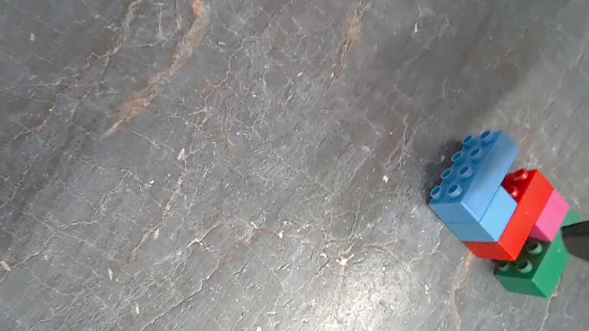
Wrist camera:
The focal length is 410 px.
Which direction must the green brick at (x=531, y=276) be moved, horizontally, to be centred in the photograph? left
Which direction on screen, down or up, brings the short blue brick at (x=470, y=180) to the green brick at (x=531, y=276)? down
To reach the green brick at (x=531, y=276) in this image, which way should the pink brick at (x=555, y=212) go vertically? down
